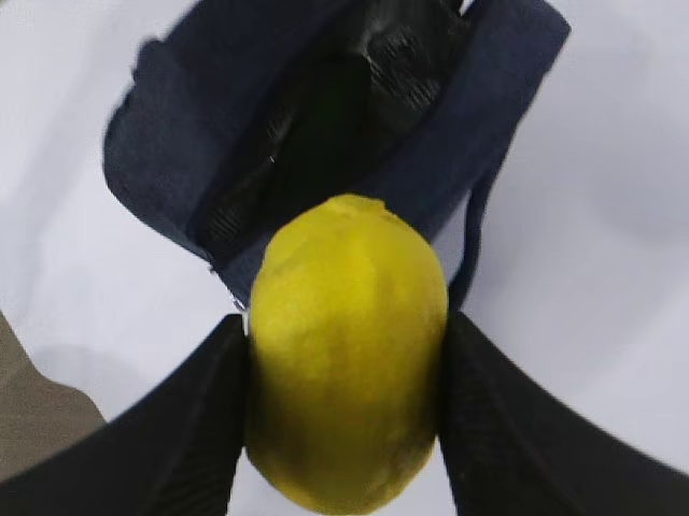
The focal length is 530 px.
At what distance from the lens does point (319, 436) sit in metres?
0.102

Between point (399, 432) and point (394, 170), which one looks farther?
point (394, 170)

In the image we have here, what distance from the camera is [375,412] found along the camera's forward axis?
0.335 ft

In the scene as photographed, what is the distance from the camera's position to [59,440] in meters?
0.429

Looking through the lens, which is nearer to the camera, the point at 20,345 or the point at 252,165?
the point at 252,165

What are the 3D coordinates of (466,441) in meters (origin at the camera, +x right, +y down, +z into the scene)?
(0.021, 0.036, 0.094)

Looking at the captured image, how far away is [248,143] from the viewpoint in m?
0.245

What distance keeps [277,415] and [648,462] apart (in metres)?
0.064

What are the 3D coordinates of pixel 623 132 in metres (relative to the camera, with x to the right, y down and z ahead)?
(0.210, -0.080, 0.404)

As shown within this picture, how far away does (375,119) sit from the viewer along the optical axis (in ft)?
1.249

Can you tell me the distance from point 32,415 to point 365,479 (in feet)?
1.445

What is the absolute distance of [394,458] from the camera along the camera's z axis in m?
0.106

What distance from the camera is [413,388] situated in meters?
0.106

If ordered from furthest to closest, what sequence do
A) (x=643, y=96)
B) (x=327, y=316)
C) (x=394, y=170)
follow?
(x=643, y=96)
(x=394, y=170)
(x=327, y=316)

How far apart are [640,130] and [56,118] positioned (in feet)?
1.799

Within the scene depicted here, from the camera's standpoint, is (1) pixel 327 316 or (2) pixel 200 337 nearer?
(1) pixel 327 316

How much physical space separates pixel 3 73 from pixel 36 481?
68.0cm

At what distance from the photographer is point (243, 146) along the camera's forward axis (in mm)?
245

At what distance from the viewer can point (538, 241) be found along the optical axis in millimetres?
390

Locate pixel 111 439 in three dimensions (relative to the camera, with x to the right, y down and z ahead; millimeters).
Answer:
(-32, 27, 72)

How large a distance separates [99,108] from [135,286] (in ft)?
0.676

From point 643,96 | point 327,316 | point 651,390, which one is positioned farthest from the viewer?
point 643,96

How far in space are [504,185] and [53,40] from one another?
523mm
